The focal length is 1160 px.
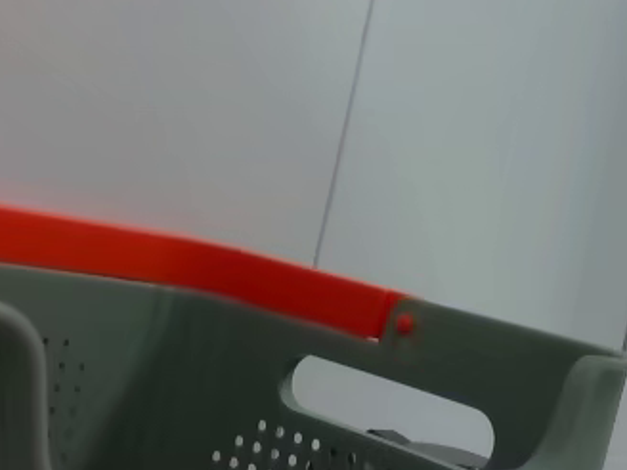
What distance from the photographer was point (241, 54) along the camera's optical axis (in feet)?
1.90

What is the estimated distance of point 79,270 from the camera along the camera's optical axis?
518 mm

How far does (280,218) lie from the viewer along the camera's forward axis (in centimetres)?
62.2

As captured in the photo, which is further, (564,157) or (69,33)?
(564,157)

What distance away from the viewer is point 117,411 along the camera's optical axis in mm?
538

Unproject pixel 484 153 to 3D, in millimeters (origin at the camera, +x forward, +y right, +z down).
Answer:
(748, 110, -53)

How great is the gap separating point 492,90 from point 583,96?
4.43 inches

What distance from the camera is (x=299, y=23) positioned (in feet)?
1.98

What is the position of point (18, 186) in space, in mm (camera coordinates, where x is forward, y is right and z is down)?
(502, -125, -21)

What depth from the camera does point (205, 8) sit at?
1.829 ft

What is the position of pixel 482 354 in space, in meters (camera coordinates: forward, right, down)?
(0.466, 0.068, 0.048)

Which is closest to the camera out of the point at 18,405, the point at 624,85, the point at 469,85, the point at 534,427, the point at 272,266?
the point at 18,405

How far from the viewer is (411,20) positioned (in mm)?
669

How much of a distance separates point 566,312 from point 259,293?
39.1 centimetres

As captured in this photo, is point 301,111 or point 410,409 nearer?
point 301,111

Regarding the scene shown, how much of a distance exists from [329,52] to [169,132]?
115 mm

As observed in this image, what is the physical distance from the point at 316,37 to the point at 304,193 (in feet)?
0.28

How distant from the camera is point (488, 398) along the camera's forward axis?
46.1 centimetres

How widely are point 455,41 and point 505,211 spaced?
134mm

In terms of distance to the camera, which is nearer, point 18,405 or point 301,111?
point 18,405

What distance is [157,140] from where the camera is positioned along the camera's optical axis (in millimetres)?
552

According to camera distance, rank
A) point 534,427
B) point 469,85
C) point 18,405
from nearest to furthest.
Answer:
point 18,405 → point 534,427 → point 469,85

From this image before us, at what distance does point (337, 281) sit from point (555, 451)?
189mm
